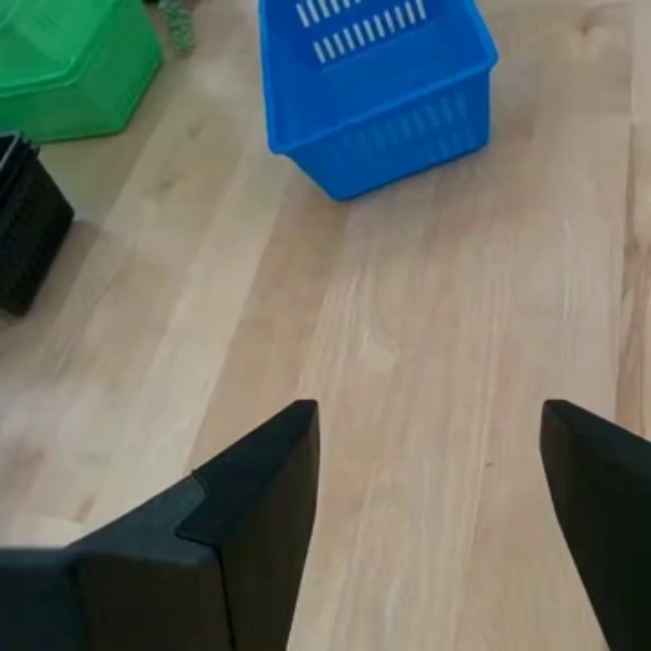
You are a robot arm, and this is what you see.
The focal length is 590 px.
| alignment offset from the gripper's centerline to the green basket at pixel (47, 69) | Left by 23.6 cm, then up by 8.8 cm. |
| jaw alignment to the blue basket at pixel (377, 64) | Left by 1.0 cm, then up by 8.9 cm. |
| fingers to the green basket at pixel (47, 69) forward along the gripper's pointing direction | 33.8 cm. |
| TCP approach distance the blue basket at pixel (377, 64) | 31.8 cm. |
